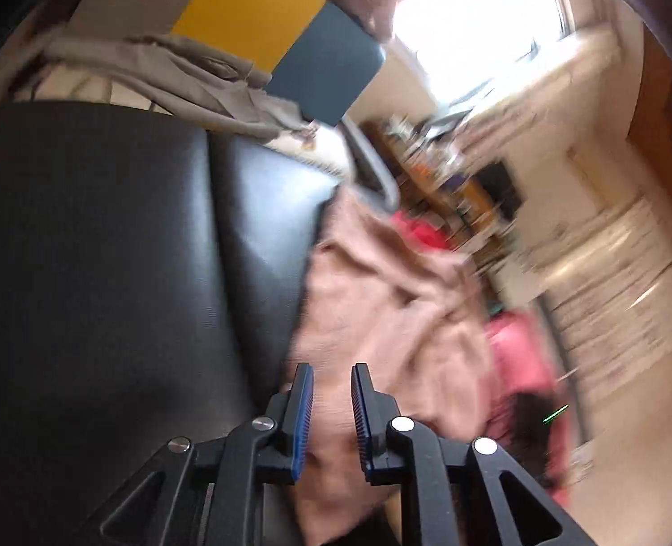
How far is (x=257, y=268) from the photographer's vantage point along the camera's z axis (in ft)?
0.91

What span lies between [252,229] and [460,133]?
1.69 meters

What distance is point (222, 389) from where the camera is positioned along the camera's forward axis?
0.629 feet

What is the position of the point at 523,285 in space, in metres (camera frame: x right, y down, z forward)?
(2.050, 0.089, 2.501)

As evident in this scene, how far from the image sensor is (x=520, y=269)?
2547 mm

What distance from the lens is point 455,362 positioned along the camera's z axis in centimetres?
44.6

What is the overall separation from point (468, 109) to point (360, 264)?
1.62m

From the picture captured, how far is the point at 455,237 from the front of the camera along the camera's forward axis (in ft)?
6.17

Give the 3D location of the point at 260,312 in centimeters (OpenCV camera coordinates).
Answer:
(-7.1, 3.6, 24.8)

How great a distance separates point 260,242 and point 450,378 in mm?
370

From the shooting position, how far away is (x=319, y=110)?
92.7 cm

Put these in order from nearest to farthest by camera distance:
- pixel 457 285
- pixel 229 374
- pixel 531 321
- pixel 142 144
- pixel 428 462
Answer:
pixel 428 462 → pixel 229 374 → pixel 142 144 → pixel 457 285 → pixel 531 321

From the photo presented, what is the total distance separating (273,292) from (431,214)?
4.986ft

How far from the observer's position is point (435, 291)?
486 mm

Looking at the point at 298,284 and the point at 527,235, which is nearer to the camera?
the point at 298,284

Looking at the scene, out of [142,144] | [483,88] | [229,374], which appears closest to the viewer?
[229,374]

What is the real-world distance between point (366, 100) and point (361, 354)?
1408 millimetres

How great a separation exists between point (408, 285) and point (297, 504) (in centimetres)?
35.6

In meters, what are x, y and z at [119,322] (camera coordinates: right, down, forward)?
(-0.163, 0.034, 0.157)

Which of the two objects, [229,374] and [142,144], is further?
[142,144]

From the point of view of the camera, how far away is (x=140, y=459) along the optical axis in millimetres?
115

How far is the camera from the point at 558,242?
2294mm

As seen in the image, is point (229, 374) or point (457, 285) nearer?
point (229, 374)
